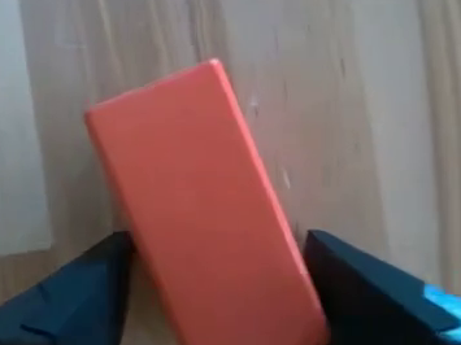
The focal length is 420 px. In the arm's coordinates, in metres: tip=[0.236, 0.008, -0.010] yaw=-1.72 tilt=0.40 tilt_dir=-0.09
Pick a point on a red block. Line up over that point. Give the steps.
Red block: at (205, 221)
Where the gripper would land: (223, 247)
Offset right in the picture ≈ -0.005 m
Offset up in the picture ≈ 0.008 m
Picture right, in the arm's axes = (cos(yaw), sin(yaw)) = (cos(-1.72), sin(-1.72)) = (-0.149, -0.989)
Picture up, in the arm's axes = (-sin(yaw), cos(yaw)) = (0.989, -0.149)
Move = offset right × picture right + offset up × picture up = -0.005 × (-0.149, -0.989) + 0.008 × (0.989, -0.149) = (0.009, 0.004) m
Target = tip + move = (0.236, 0.008) + (0.009, 0.004) = (0.245, 0.012) m
Length of the move = √(0.009² + 0.004²) = 0.010 m
Lined up before moving (within 0.02 m)? 0.010 < 0.02, so yes
